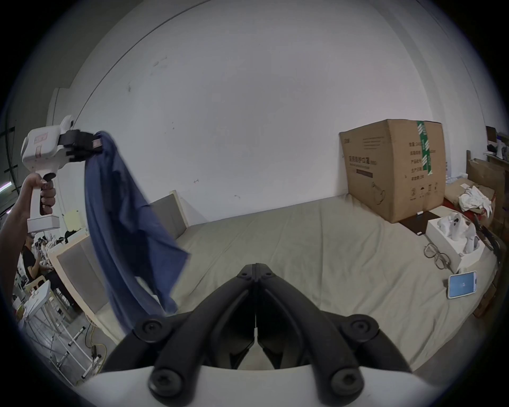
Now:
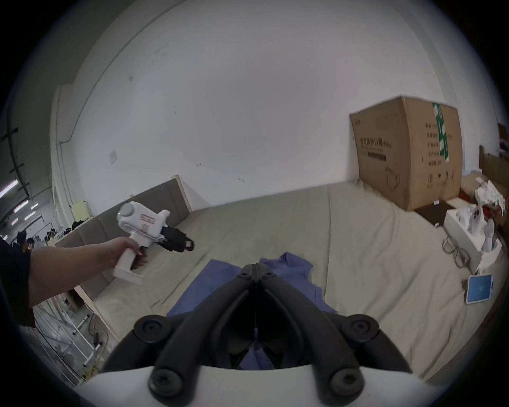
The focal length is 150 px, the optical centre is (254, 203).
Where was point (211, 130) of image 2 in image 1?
[209, 148]
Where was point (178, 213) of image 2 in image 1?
[176, 228]
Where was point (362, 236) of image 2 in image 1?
[351, 247]
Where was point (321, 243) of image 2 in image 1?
[315, 254]
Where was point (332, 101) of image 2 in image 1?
[323, 121]
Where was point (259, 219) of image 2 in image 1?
[257, 234]
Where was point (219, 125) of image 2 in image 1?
[216, 144]
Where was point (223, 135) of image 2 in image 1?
[220, 153]
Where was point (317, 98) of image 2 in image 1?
[309, 119]
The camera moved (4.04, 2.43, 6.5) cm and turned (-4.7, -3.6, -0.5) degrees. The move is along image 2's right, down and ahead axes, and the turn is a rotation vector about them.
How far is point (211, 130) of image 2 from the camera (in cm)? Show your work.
Match in image 1: (209, 148)
Lens distortion: too large to triangulate
Depth ≈ 107.8 cm
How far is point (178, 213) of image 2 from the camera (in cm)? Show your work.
Match in image 1: (176, 228)
Lens distortion: too large to triangulate
Depth ≈ 120.5 cm
